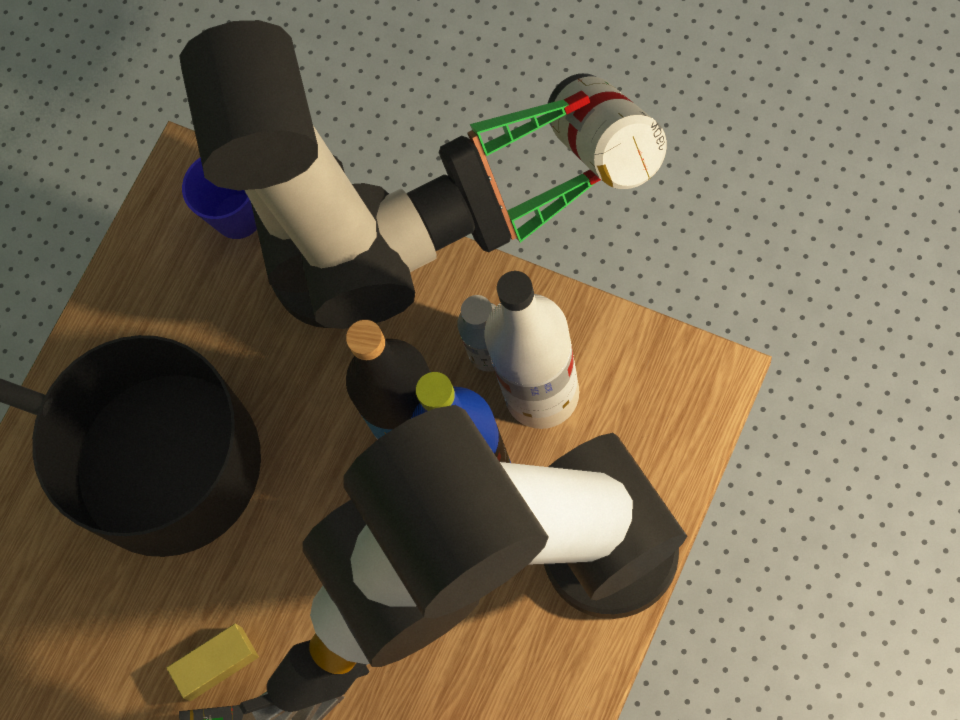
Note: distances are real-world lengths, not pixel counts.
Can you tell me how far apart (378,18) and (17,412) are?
3.488 ft

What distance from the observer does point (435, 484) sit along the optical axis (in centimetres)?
104.9

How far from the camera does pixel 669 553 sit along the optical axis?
1402 mm

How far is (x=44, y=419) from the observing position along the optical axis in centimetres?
154.2

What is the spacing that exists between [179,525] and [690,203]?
1.090m

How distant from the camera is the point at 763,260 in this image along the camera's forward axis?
7.491 ft

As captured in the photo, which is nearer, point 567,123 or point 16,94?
point 567,123

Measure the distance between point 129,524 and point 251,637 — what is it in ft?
0.573

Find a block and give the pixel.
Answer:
(212,662)

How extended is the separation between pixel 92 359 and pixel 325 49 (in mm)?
1046

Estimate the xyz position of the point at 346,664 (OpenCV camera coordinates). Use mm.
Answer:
(-110, 250, 1297)

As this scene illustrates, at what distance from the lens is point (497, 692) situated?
4.964 ft

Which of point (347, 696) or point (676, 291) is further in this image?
point (676, 291)

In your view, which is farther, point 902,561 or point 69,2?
point 69,2

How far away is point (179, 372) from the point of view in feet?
5.374

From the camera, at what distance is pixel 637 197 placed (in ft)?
7.665

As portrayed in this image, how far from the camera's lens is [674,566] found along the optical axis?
1.499 metres

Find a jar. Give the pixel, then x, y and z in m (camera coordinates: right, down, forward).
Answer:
[609, 133], at (0.119, -0.208, 1.450)

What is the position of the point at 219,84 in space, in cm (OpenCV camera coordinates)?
(-20.9, -22.1, 127.0)
